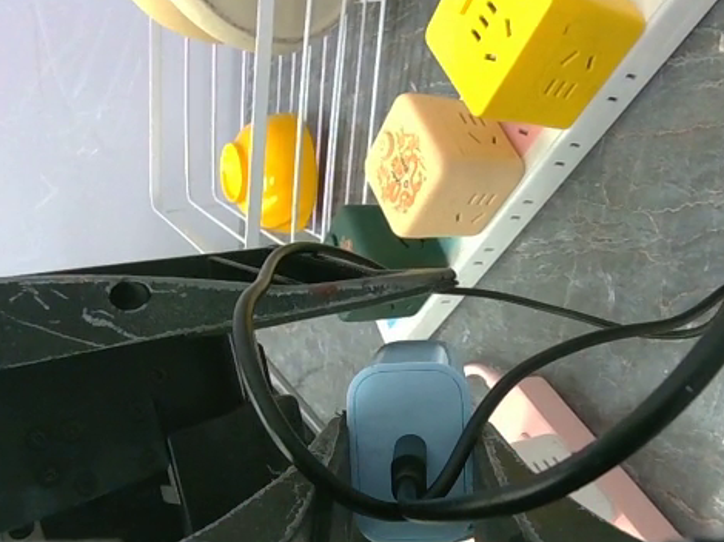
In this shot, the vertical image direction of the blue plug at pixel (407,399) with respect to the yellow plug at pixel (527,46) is down.
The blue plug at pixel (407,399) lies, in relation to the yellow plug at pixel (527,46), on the left side of it in the image.
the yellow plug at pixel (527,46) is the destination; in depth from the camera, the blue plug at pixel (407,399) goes farther
